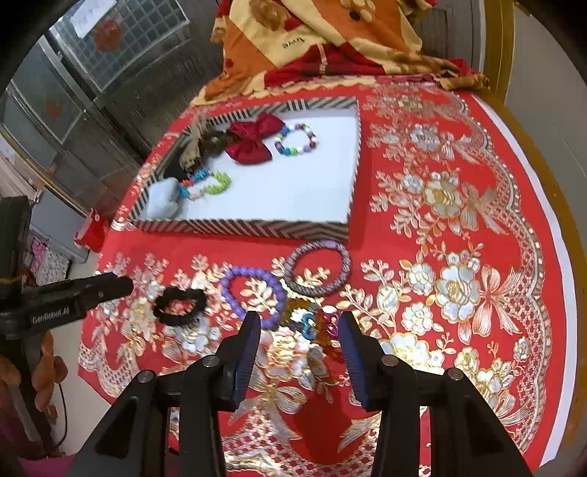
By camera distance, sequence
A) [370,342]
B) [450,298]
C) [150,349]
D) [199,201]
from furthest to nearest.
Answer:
[199,201], [150,349], [450,298], [370,342]

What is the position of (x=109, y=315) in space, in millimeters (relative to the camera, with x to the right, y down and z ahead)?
(-303, 89, 266)

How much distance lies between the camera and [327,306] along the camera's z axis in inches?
7.67

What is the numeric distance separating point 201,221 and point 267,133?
0.591 ft

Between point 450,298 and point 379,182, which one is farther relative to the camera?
point 379,182

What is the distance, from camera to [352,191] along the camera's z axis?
7.59 inches

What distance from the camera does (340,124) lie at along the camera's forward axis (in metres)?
0.288

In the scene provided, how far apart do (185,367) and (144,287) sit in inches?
5.29

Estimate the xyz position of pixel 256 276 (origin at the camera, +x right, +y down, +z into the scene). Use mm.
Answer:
(-39, 15, 219)

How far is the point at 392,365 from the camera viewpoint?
72 millimetres

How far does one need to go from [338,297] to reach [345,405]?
0.314ft

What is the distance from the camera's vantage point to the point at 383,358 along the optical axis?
0.076 m

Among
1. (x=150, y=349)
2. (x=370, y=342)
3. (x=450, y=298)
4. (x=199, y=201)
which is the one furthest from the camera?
(x=199, y=201)

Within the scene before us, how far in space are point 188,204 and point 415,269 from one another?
30.3cm

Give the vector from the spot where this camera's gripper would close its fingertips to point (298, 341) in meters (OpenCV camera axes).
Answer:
(0.001, 0.034, 0.059)

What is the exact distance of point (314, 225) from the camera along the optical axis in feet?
0.625

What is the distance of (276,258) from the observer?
0.745 feet

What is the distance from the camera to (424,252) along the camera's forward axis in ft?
0.622

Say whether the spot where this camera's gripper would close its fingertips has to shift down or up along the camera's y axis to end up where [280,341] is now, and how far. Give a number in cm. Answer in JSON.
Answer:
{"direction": "down", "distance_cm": 3.6}

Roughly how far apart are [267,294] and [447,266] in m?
0.175

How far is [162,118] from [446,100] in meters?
1.139

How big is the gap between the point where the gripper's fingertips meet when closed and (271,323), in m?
0.067

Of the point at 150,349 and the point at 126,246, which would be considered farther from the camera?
the point at 126,246

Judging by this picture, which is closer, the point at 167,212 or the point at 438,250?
the point at 438,250

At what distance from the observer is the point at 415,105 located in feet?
0.930

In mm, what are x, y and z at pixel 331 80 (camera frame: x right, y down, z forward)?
(76, -383, 366)

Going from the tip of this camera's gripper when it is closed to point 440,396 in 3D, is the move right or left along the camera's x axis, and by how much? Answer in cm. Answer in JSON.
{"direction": "right", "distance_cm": 5.2}
